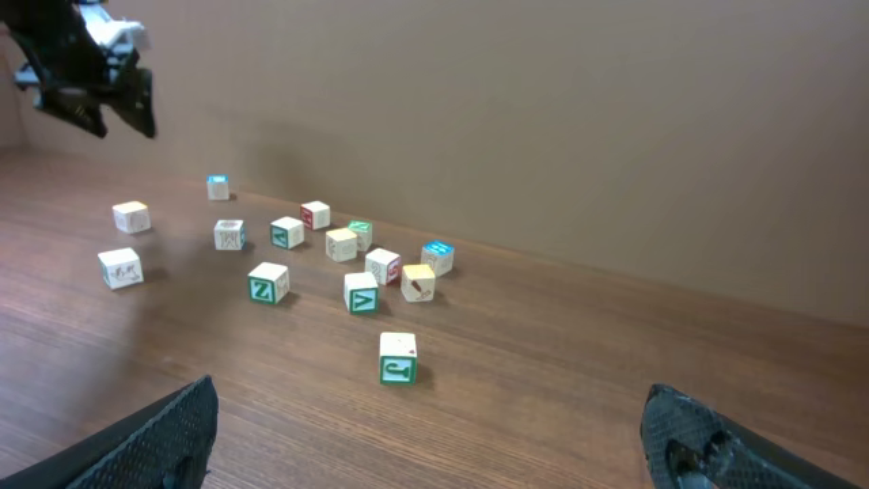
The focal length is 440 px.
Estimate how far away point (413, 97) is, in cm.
59.6
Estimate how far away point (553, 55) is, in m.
0.525
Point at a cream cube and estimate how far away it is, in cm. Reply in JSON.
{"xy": [131, 212], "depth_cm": 55.1}
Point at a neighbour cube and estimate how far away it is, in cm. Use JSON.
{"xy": [269, 276], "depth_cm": 44.2}
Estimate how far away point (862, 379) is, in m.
0.432
